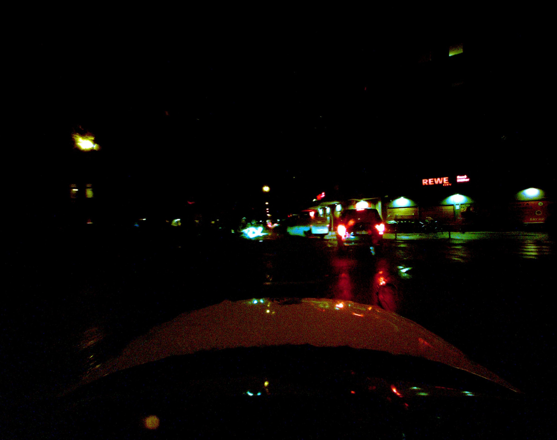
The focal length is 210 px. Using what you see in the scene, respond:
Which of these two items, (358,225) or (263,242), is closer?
(358,225)

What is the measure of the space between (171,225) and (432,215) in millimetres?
30569

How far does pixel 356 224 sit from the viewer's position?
29.1ft

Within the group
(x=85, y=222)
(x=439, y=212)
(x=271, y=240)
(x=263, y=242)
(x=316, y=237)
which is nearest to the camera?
(x=263, y=242)

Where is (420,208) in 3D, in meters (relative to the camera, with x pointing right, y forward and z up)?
(12.72, 19.22, 0.94)

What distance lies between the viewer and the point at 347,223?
29.7 ft

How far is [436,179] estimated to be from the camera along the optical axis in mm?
17139

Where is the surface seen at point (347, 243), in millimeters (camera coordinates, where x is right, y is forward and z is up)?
(2785, 8899, -1042)

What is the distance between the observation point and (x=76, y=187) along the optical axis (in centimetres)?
2601

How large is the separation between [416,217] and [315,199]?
13.4 m

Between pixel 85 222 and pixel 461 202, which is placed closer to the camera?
pixel 461 202

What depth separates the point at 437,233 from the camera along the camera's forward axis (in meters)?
17.6

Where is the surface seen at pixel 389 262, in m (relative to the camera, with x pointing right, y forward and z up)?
(3.66, 7.13, -1.48)

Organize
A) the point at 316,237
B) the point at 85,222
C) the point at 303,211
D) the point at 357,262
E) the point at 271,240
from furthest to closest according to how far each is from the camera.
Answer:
the point at 303,211, the point at 85,222, the point at 316,237, the point at 271,240, the point at 357,262

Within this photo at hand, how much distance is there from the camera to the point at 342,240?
9.02m

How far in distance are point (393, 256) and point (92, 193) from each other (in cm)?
3864

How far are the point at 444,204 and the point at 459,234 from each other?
398 cm

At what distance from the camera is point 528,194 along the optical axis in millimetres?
16601

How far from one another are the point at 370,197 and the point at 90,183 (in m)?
33.5

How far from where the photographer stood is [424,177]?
19.3 metres

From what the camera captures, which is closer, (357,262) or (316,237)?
(357,262)

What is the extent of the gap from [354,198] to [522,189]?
12.7m

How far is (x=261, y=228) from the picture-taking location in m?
37.9
